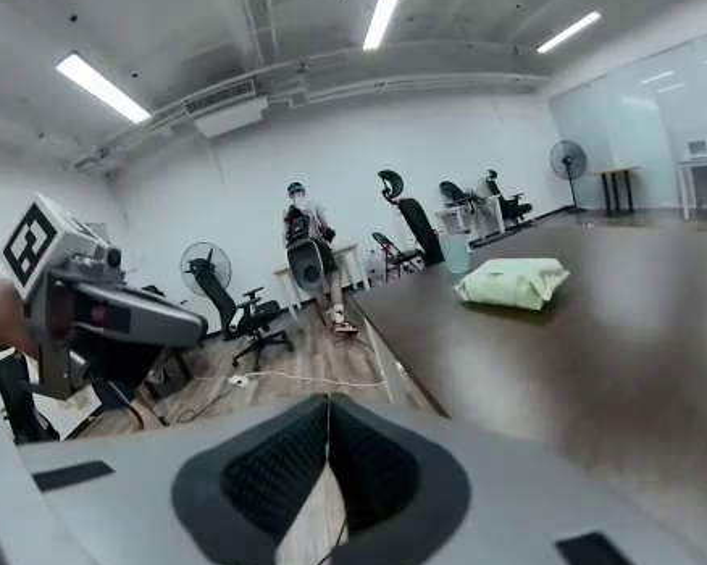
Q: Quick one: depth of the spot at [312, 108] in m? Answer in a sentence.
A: The range from the camera to the spot at [312, 108] is 3.16 m.
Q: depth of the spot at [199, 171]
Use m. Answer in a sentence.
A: In this image, the depth of the spot at [199, 171] is roughly 3.00 m.
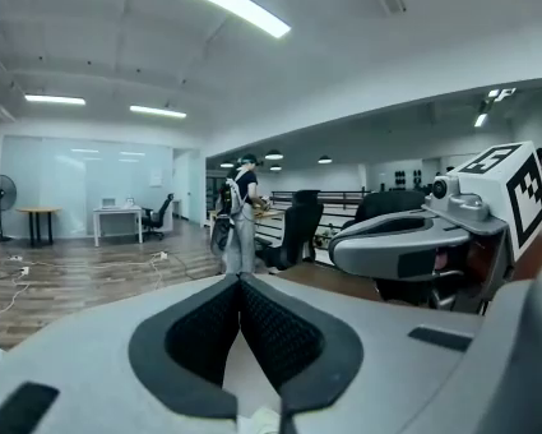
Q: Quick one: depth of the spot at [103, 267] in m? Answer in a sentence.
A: The range from the camera to the spot at [103, 267] is 2.18 m.
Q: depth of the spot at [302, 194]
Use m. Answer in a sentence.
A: In this image, the depth of the spot at [302, 194] is roughly 1.76 m.
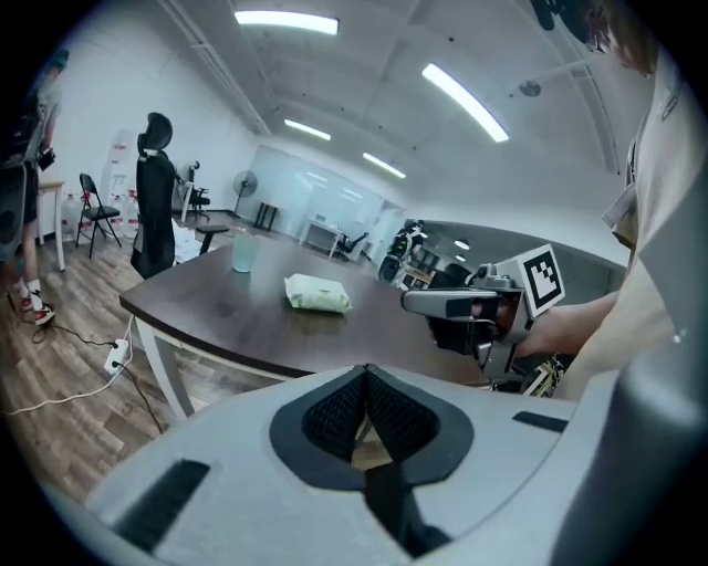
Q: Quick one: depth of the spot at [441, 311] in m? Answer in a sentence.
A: The range from the camera to the spot at [441, 311] is 0.17 m.
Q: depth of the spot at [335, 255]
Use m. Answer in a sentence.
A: In this image, the depth of the spot at [335, 255] is roughly 4.87 m.
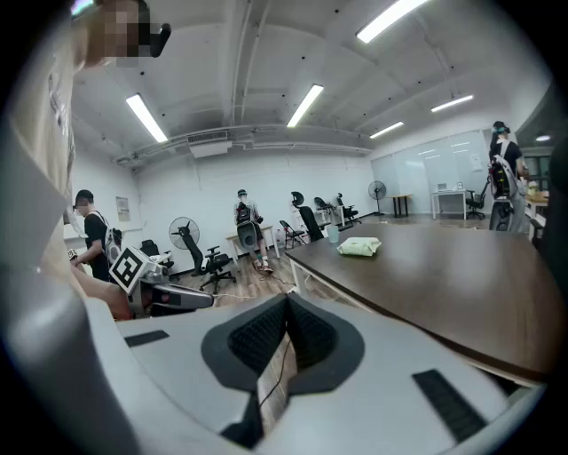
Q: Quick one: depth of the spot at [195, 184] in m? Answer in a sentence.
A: The range from the camera to the spot at [195, 184] is 2.97 m.
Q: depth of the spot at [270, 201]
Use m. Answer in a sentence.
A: In this image, the depth of the spot at [270, 201] is roughly 3.71 m.
